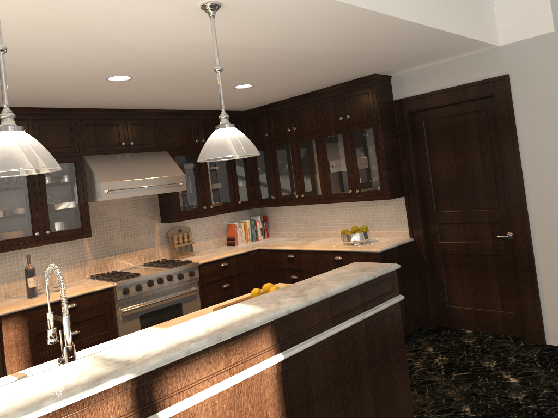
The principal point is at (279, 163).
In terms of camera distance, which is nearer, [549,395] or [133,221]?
[549,395]

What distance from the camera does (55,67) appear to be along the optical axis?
10.5 ft

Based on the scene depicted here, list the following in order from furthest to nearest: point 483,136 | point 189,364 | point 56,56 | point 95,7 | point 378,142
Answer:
point 378,142 → point 483,136 → point 56,56 → point 95,7 → point 189,364

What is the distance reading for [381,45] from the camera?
3686 millimetres

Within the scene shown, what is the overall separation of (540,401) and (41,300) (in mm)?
3823

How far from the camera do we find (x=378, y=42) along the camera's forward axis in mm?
3580

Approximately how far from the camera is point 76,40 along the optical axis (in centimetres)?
272

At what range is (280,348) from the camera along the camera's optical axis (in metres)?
2.14

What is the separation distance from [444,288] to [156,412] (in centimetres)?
376

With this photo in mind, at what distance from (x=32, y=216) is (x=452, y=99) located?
157 inches

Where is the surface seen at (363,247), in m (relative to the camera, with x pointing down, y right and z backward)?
(0.82, 0.82, -4.70)

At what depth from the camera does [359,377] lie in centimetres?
251

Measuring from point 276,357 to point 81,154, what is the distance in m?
3.30

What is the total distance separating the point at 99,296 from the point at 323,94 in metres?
3.00

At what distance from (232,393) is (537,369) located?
282 cm

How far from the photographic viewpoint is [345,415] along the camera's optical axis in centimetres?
240

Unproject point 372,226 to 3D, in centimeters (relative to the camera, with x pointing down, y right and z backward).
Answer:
(69, 103, -525)

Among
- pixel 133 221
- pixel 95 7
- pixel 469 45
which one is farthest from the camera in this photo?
pixel 133 221

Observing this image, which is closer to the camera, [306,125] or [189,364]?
[189,364]

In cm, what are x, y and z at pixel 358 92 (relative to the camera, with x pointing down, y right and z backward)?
(-73, 81, -492)

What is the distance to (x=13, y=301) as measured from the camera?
411 cm

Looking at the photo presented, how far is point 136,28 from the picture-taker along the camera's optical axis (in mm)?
2634

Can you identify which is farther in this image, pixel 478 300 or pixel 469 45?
pixel 478 300
